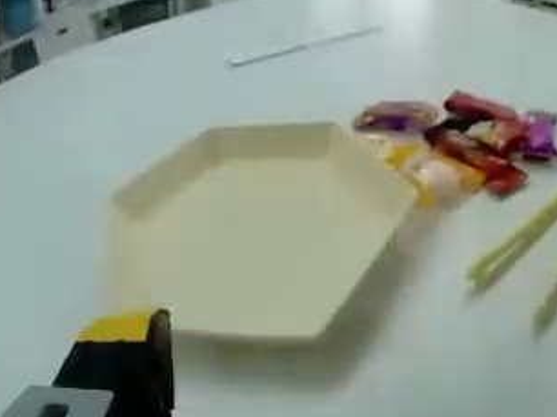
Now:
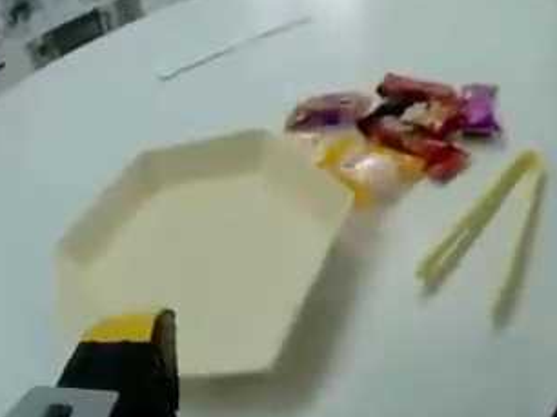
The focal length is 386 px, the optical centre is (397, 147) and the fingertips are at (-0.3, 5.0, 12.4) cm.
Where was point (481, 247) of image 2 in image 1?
[530, 259]
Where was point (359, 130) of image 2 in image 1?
[424, 138]
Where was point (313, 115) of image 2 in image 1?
[381, 119]
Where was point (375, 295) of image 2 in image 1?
[426, 290]
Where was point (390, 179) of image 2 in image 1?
[451, 186]
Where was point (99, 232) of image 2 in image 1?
[156, 193]
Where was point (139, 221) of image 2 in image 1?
[199, 188]
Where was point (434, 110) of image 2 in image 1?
[498, 129]
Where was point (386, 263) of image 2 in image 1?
[440, 261]
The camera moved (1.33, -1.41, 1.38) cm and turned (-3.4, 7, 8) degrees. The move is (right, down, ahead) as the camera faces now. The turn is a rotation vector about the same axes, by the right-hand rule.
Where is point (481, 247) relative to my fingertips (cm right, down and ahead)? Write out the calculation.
In image 1: (530, 259)
Lens distortion: too large to triangulate
Estimated depth ≈ 23.2 cm
Right of the camera ≈ 5.3 cm
Down from the camera ≈ 6.2 cm
From the fingertips = (right, down, depth) − fingertips = (5.3, 6.2, 23.2) − (-0.3, 5.0, 12.4) = (5.6, 1.2, 10.8) cm
If I closed now, would that point be between the fingertips? no
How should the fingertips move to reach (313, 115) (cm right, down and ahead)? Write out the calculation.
In image 1: (381, 119)
Lens distortion: too large to triangulate
Estimated depth ≈ 34.9 cm
Right of the camera = (x − centre x) × depth ÷ focal length = (313 − 397) × 34.9 ÷ 386 = -7.6 cm
Down from the camera = (y − centre y) × depth ÷ focal length = (115 − 147) × 34.9 ÷ 386 = -2.9 cm
From the fingertips = (right, down, depth) − fingertips = (-7.6, -2.9, 34.9) − (-0.3, 5.0, 12.4) = (-7.3, -7.9, 22.5) cm
If I closed now, would that point be between the fingertips? no
